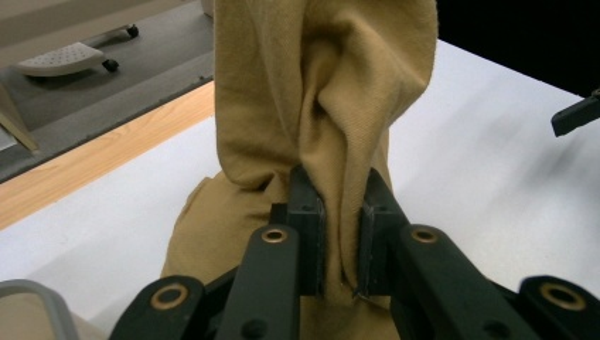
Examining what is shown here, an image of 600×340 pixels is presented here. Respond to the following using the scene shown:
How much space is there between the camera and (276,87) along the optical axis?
0.282 feet

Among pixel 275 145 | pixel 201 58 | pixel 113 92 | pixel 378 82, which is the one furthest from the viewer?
pixel 201 58

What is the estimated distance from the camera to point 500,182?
340 mm

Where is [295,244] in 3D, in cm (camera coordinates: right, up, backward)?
(-0.1, -1.7, -7.0)

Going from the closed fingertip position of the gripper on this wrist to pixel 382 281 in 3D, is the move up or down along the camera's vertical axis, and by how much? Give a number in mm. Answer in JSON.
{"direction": "down", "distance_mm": 22}

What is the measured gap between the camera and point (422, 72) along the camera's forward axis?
0.09 meters

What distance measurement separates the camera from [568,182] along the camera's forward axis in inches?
13.32

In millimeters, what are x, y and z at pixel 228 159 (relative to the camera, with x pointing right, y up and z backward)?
(-30, 5, -127)

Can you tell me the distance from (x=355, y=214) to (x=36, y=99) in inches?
72.78

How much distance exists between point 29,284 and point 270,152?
0.612 feet

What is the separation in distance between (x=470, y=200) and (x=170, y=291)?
33.6 centimetres

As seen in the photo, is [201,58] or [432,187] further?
[201,58]

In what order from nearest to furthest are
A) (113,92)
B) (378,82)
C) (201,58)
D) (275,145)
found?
(378,82), (275,145), (113,92), (201,58)

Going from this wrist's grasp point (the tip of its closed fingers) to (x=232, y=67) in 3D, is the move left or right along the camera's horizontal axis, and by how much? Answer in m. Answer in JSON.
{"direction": "left", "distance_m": 0.031}

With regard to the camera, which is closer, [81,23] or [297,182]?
[297,182]

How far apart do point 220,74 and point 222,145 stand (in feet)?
0.10

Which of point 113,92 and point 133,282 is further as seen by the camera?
point 113,92

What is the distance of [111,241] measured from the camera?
11.94 inches

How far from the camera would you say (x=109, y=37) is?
177.0 centimetres

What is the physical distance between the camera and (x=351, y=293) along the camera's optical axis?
8.9 cm

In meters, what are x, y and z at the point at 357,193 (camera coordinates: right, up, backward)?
(0.015, -0.006, -0.084)

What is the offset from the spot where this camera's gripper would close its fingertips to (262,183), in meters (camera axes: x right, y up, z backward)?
(-0.026, 0.002, -0.019)

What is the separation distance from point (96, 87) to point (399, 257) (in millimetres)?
1770

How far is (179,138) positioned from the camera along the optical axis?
0.39 metres

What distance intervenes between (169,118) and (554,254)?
0.48 m

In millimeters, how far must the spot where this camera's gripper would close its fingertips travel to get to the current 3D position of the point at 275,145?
26

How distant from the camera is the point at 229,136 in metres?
0.12
